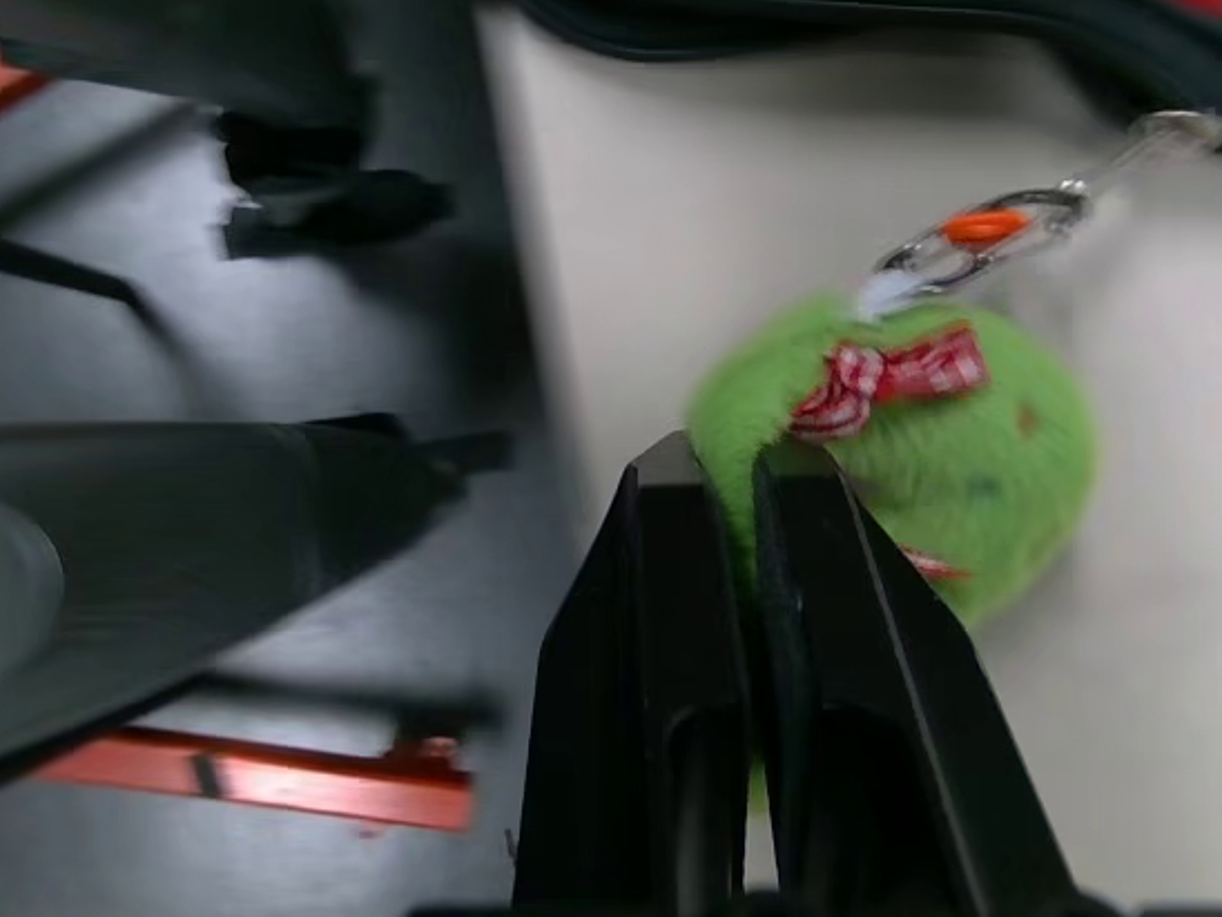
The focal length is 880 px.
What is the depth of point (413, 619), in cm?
77.8
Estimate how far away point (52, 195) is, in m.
0.817
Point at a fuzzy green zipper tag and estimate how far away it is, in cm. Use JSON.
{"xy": [910, 440], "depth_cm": 9.5}
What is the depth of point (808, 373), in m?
0.092
